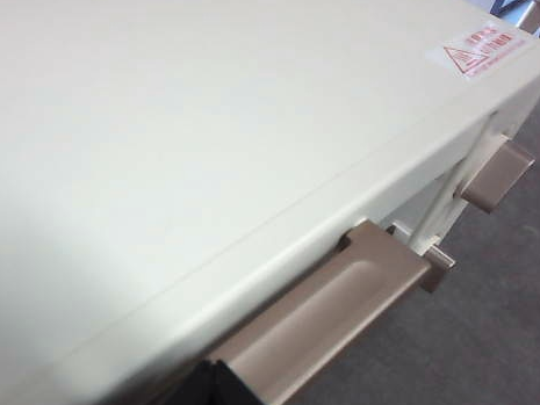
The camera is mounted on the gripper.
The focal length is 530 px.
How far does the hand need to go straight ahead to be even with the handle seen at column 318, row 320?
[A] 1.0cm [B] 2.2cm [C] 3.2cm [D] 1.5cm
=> [C] 3.2cm
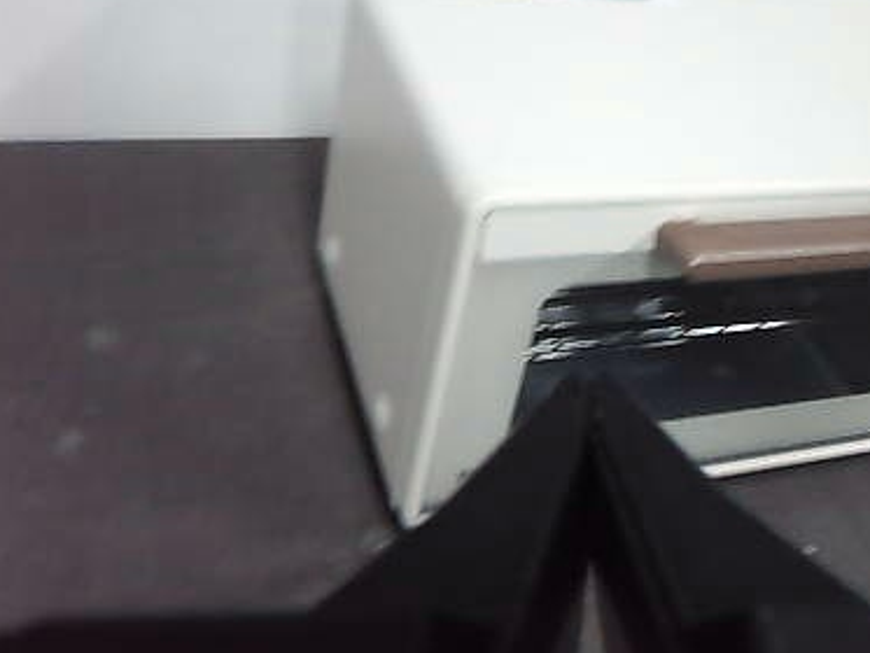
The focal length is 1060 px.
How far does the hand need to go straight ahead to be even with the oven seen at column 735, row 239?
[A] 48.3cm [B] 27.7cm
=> [B] 27.7cm
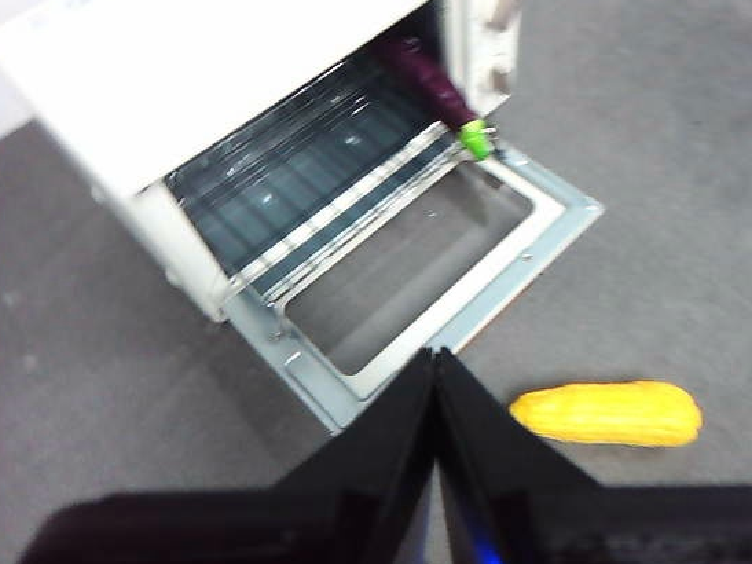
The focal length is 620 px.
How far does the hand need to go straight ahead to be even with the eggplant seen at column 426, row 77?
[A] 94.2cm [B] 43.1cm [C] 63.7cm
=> [B] 43.1cm
